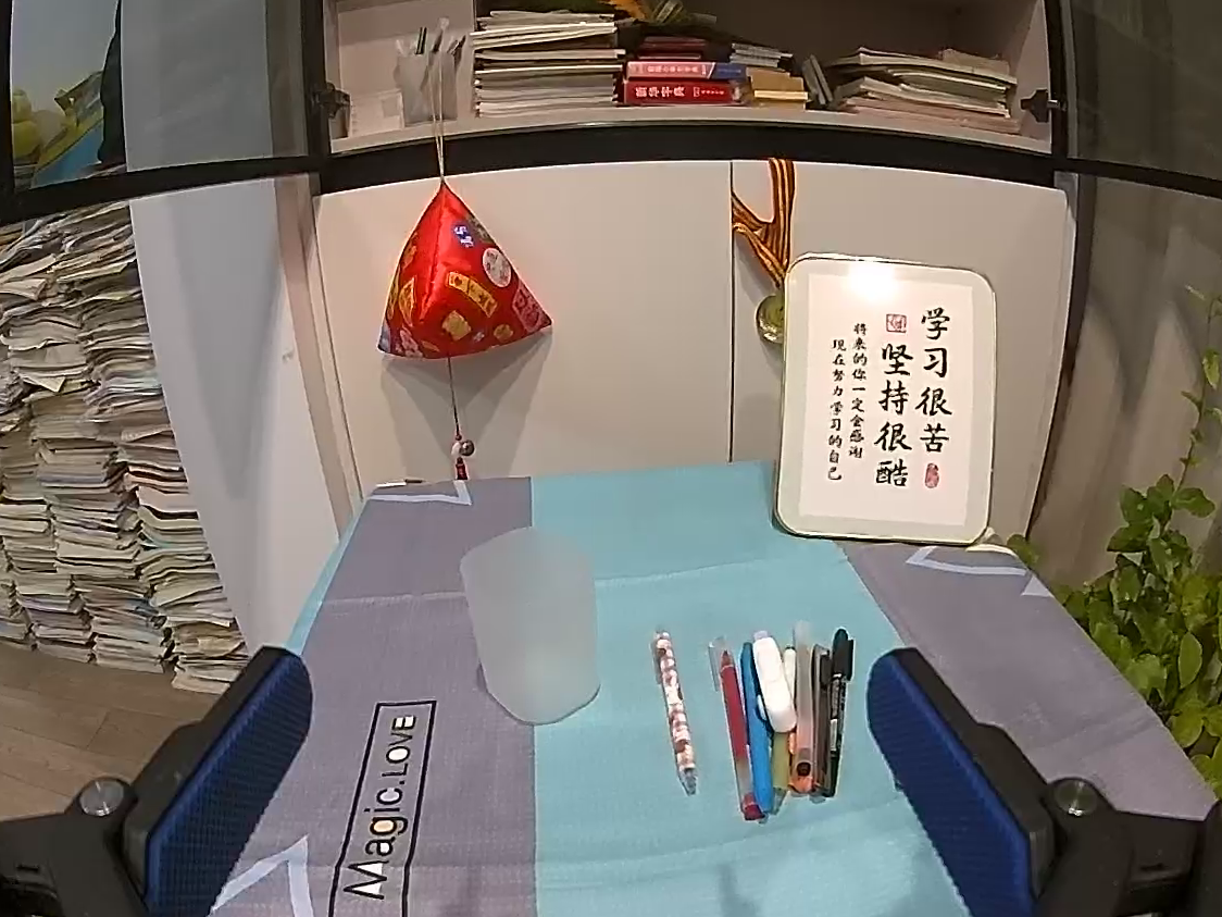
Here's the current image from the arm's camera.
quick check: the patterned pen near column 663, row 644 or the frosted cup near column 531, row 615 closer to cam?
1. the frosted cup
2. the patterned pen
1.

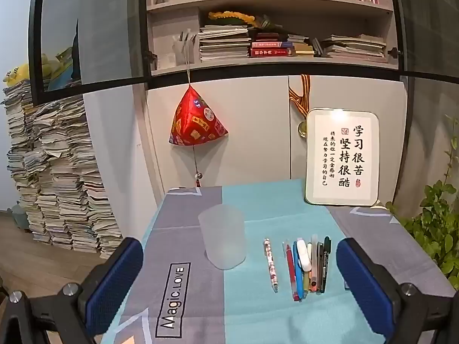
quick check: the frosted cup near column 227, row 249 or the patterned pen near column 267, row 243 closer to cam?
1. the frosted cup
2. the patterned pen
1.

